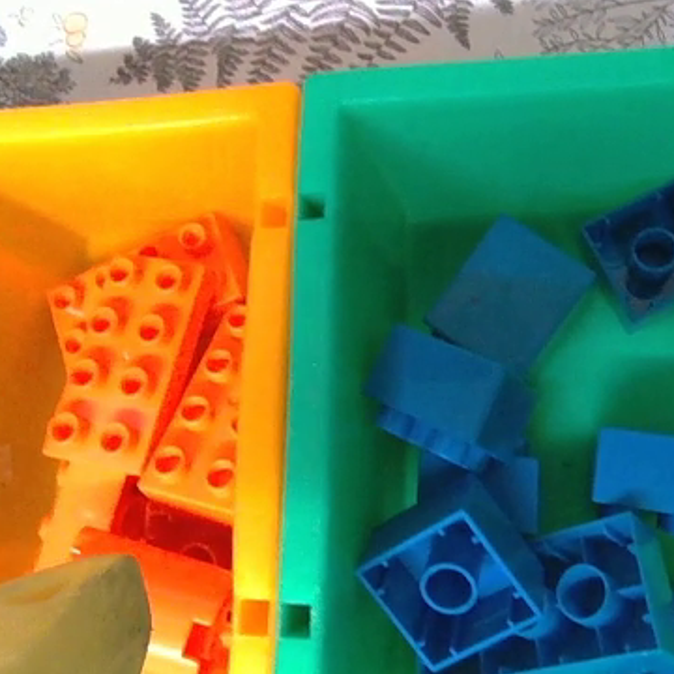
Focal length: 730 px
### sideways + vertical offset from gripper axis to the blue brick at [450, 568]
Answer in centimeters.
To center the blue brick at [450, 568] on the tool axis, the gripper moves 0.8 cm to the right and 5.8 cm down.

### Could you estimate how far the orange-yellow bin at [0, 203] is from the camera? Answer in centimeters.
Looks like 22.3 cm.

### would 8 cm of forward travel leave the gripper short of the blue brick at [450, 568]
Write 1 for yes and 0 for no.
0

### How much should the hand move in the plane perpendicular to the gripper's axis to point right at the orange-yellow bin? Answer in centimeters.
Translate 12.8 cm to the left and 0.6 cm up.

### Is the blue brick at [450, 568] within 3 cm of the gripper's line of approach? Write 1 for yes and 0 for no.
0

